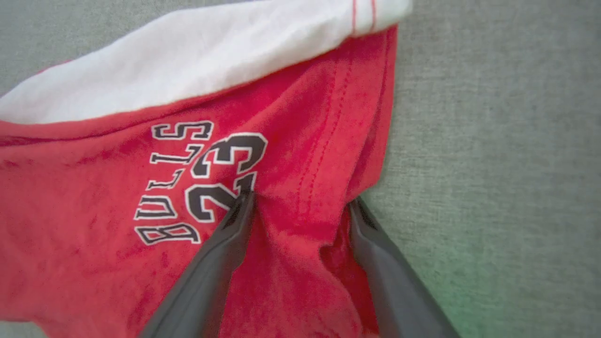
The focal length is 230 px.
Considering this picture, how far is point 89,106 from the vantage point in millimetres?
135

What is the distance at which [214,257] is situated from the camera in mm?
73
